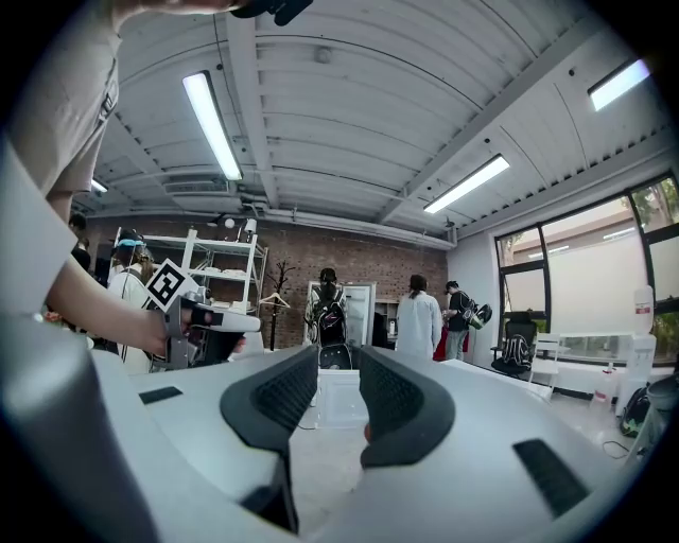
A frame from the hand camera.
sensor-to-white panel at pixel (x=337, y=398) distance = 0.5 m
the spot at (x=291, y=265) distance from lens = 2.7 m
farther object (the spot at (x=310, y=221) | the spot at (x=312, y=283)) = the spot at (x=310, y=221)
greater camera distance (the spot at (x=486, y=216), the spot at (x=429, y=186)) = the spot at (x=486, y=216)
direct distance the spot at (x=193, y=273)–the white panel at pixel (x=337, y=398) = 2.5 m
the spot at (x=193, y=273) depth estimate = 1.8 m
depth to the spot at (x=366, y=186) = 2.2 m
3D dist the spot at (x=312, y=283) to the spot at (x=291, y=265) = 0.7 m
